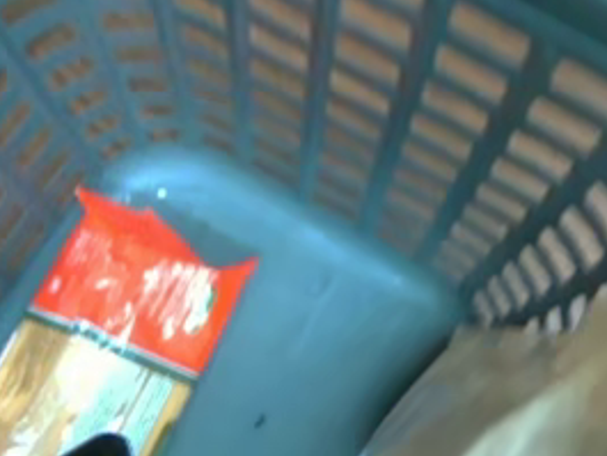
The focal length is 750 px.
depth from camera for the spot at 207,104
That's 37 centimeters.
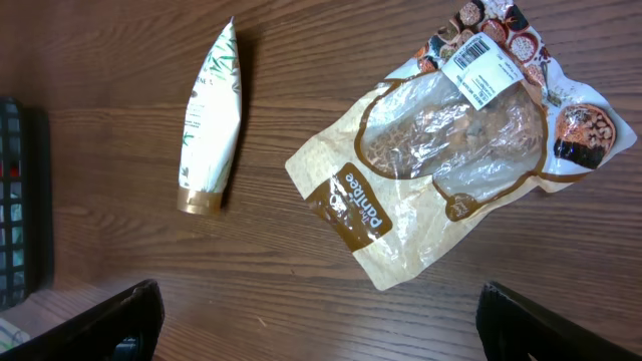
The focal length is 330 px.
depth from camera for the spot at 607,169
That's 23 centimeters.
